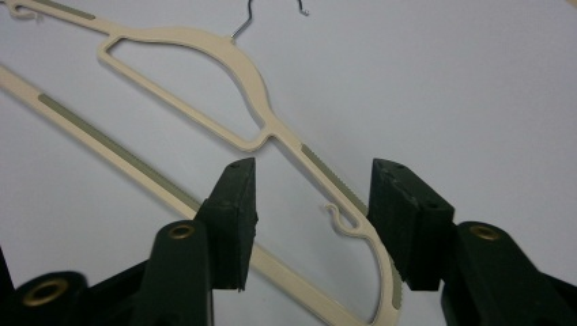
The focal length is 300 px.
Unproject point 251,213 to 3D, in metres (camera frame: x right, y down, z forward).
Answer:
(-0.011, 0.015, 0.090)

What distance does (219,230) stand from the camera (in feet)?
0.24

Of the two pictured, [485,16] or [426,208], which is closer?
[426,208]

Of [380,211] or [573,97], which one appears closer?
[380,211]

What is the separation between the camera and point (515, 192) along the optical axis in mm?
210

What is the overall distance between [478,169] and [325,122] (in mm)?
116

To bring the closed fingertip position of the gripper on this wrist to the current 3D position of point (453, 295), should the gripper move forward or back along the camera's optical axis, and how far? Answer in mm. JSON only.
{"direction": "back", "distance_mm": 44}

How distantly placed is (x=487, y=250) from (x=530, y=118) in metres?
0.23

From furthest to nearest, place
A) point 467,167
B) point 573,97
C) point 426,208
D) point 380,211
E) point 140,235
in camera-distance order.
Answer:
point 573,97, point 467,167, point 140,235, point 380,211, point 426,208

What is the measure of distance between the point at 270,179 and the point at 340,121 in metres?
0.07

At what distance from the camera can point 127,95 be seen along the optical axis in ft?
0.73

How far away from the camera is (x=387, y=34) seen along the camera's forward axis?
0.25 meters

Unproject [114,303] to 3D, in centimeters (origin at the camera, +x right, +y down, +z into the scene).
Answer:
(-3.7, 3.0, 6.3)

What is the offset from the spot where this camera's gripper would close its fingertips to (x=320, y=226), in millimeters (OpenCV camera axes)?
(13, 33, 83)

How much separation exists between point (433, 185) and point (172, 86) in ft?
0.68

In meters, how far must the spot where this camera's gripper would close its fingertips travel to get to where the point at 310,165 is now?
0.10

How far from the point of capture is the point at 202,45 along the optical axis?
9.45 inches

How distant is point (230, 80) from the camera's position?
23.1cm

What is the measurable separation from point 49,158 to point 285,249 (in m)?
0.17

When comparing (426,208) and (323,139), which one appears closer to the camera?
(426,208)

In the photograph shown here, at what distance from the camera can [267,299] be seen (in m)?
0.18

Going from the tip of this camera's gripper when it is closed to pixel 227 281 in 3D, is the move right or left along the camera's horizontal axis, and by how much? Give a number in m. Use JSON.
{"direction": "left", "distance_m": 0.024}

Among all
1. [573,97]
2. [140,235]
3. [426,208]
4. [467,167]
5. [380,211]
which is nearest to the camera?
[426,208]

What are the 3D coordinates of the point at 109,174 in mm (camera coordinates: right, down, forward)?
(-122, 7, 202)

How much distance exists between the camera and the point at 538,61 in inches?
9.93

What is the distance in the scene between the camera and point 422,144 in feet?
0.72

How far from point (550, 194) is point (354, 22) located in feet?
0.66
